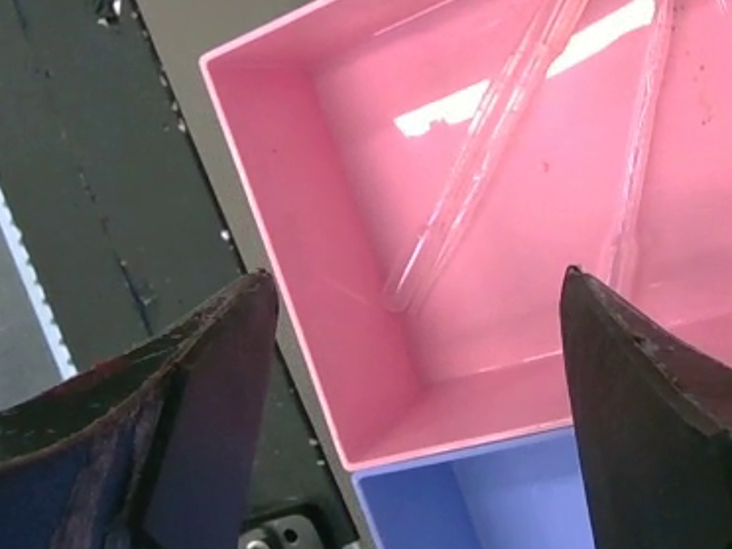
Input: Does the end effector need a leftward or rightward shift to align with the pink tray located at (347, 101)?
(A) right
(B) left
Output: (B) left
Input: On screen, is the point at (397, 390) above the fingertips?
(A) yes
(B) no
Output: (B) no
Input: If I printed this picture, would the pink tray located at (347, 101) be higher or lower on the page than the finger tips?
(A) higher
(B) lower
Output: (A) higher
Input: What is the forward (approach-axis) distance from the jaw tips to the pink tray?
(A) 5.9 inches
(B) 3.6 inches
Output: (A) 5.9 inches
